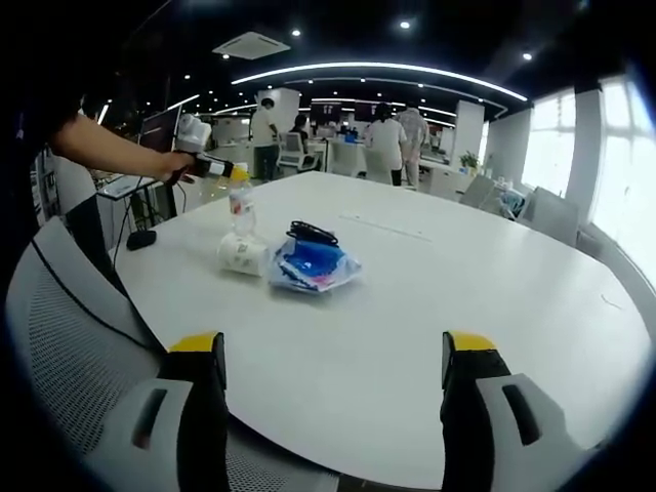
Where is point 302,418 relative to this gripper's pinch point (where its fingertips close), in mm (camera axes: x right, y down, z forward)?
(-42, 128, 40)

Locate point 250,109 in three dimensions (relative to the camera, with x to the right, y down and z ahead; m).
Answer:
(-2.257, -3.669, 4.872)

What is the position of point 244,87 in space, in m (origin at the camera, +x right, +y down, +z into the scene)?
(-2.485, -4.366, 4.617)

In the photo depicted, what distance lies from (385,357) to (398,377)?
1.36 inches

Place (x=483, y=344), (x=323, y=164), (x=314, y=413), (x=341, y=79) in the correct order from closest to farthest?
(x=483, y=344) < (x=314, y=413) < (x=323, y=164) < (x=341, y=79)

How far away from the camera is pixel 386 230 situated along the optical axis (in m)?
0.596

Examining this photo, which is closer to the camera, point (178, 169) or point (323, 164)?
point (178, 169)

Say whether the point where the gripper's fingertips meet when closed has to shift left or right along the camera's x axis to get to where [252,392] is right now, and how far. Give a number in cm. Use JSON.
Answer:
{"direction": "left", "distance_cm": 10.0}

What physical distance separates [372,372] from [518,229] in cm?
102.5

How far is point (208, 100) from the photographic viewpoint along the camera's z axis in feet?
14.886

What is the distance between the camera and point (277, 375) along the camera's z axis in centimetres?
21.3

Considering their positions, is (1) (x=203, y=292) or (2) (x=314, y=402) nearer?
(2) (x=314, y=402)

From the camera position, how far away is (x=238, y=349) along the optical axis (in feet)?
0.777

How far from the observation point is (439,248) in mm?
522

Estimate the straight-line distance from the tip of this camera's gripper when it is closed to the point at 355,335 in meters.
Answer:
0.169

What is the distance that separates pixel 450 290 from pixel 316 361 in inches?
11.38

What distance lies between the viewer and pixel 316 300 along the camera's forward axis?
1.102 feet

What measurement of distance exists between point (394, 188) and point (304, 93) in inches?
231.55

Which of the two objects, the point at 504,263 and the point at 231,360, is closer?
the point at 231,360

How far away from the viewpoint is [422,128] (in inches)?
91.51

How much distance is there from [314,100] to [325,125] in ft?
9.159

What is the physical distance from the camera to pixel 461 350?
3.22 inches

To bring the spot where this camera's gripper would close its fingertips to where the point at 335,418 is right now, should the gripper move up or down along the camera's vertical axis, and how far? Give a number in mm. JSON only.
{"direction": "down", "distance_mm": 129}

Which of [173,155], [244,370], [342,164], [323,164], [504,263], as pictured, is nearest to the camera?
[244,370]

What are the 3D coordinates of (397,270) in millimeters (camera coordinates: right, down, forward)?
(133, 58, 428)

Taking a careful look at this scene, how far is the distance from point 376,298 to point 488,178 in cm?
144.7

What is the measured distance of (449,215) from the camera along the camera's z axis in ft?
2.547
